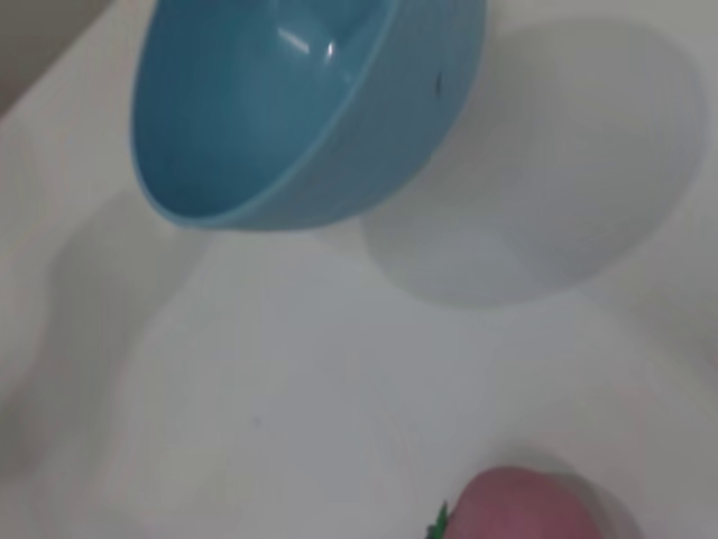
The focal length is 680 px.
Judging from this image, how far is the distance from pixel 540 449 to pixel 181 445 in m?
0.165

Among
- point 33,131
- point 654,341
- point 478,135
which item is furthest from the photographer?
point 33,131

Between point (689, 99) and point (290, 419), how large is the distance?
0.206 metres

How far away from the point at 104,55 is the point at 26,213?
0.154 m

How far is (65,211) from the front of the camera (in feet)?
1.541

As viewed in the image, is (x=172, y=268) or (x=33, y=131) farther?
(x=33, y=131)

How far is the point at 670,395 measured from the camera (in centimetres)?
21.8

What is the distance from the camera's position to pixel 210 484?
29.2 cm

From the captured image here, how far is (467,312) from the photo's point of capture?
27.1 cm

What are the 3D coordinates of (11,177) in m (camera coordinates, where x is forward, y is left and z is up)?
(0.536, 0.277, 0.073)

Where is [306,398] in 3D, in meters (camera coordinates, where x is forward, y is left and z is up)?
(0.288, 0.025, -0.054)

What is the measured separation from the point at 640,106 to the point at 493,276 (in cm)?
9.3

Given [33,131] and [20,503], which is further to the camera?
[33,131]

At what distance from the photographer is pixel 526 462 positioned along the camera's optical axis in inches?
9.03

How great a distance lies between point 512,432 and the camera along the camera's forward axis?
237 mm

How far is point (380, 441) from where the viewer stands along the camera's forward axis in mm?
260

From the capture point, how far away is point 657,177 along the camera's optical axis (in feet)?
0.851

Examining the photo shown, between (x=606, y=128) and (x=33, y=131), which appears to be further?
(x=33, y=131)

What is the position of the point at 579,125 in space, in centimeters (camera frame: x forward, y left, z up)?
(29.1, -9.0, 6.2)

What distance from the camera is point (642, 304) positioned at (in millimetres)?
238

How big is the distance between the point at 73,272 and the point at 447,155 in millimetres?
253

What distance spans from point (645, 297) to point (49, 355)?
0.325 m

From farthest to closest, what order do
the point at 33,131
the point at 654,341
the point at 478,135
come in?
the point at 33,131 > the point at 478,135 > the point at 654,341
